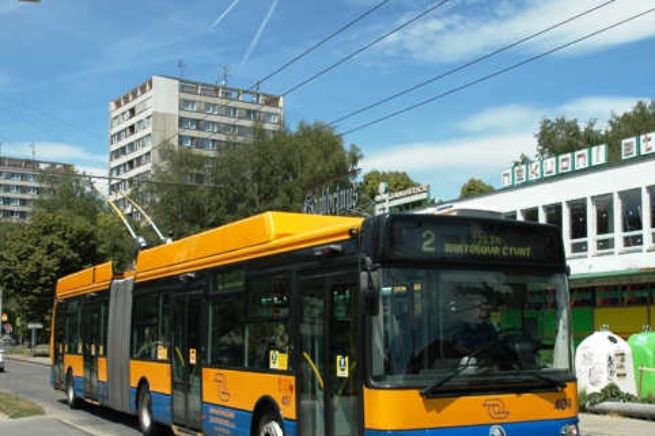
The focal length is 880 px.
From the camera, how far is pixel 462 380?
26.1 feet

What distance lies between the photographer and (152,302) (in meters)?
14.7

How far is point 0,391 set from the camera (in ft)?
85.1

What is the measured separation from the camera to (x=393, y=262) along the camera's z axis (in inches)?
317

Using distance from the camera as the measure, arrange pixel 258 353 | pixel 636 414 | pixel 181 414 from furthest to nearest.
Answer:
pixel 636 414
pixel 181 414
pixel 258 353

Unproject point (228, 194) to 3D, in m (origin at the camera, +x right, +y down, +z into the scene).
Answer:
(-6.31, -1.46, 57.17)

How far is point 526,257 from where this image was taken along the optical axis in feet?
28.7

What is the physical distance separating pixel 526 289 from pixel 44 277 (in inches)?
2310

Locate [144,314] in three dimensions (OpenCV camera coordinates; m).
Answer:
(-3.10, 1.65, 15.07)

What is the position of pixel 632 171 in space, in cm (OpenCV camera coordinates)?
(1130, -172, 3229)

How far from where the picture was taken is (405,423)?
7.69 metres

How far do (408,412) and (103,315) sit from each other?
11.4 m

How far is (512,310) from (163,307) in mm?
7167

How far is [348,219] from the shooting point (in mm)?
9134

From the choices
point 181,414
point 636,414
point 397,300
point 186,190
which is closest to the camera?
point 397,300

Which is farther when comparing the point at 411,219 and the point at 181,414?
the point at 181,414

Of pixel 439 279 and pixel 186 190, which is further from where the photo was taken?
pixel 186 190

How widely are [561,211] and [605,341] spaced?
740 inches

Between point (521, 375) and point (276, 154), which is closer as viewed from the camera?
point (521, 375)

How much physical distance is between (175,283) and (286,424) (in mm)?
4611

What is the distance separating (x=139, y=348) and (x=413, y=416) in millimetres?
8634

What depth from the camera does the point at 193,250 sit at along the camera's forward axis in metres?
13.3

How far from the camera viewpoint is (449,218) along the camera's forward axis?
8.52 metres
